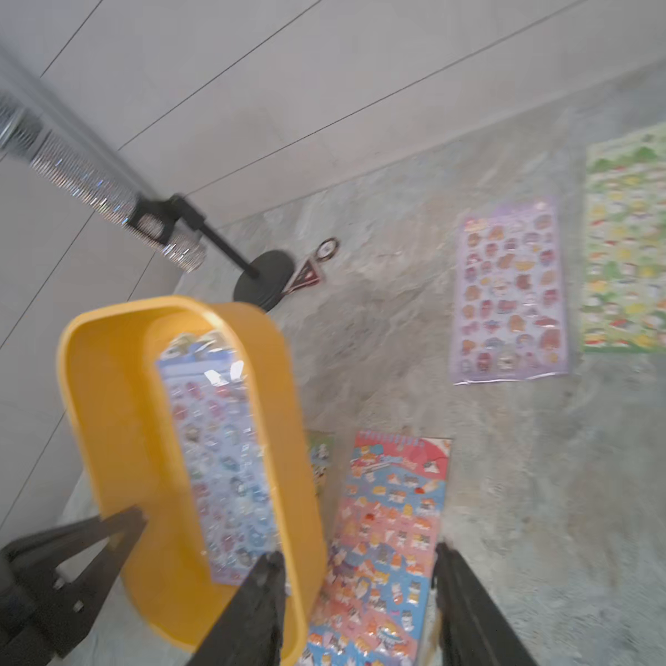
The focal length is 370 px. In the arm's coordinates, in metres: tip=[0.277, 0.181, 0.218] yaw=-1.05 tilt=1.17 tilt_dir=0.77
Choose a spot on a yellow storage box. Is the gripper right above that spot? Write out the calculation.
Yellow storage box: pixel (115, 398)
Spot straight below the gripper: (523, 615)
Offset right in the image ≈ -0.248 m
Offset up in the image ≈ 0.133 m
Image right, in the arm's axes = (cos(yaw), sin(yaw)) = (cos(-1.05), sin(-1.05)) = (0.498, -0.867)
Image up, in the arm's axes = (-sin(yaw), cos(yaw)) = (0.867, 0.498)
Move = offset right × image right + offset up × image up = -0.248 × (0.498, -0.867) + 0.133 × (0.867, 0.498) = (-0.008, 0.281) m
New position = tip + move = (0.277, 0.181) + (-0.008, 0.281) = (0.269, 0.462) m
Length of the move = √((-0.008)² + 0.281²) = 0.281 m
Lined up (within 0.02 m)? 0.281 ≥ 0.02, so no
